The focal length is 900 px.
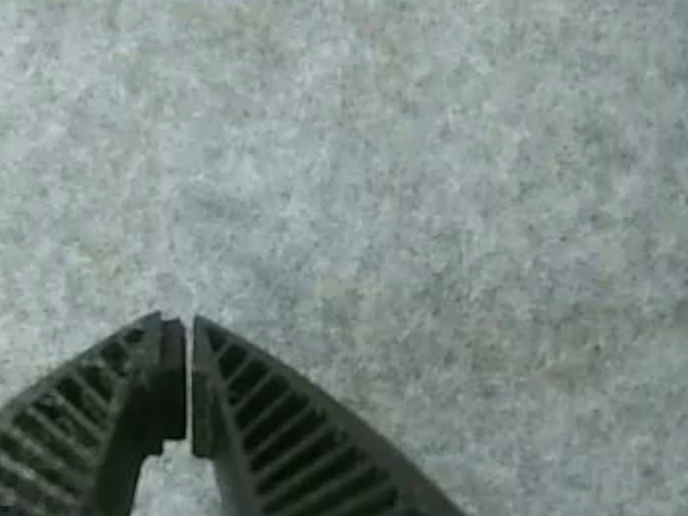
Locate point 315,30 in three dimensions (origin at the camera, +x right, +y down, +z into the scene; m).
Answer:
(-0.004, -0.036, 0.140)

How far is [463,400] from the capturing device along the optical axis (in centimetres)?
14.0

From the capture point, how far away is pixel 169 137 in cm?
13.8

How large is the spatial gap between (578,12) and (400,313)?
0.05 metres

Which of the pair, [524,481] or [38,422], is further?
[524,481]

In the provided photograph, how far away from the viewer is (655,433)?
142 millimetres

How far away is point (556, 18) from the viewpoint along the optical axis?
143 mm

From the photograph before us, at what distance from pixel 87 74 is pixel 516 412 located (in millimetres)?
84

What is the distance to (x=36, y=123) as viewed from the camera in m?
0.14

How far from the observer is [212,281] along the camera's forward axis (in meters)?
0.14

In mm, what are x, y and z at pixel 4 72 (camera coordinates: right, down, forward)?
(-53, -29, 136)

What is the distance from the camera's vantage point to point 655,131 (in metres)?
0.14

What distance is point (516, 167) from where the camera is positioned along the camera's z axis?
142mm

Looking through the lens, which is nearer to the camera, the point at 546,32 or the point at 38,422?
the point at 38,422

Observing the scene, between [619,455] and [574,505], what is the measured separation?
10 mm

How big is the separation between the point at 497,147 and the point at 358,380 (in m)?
0.04

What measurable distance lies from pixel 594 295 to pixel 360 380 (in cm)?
3.8

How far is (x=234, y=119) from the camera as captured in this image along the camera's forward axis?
13.9 centimetres

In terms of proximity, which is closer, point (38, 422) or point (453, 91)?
point (38, 422)

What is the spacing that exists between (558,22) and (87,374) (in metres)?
0.09

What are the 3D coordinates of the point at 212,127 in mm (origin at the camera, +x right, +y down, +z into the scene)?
(-20, -20, 138)
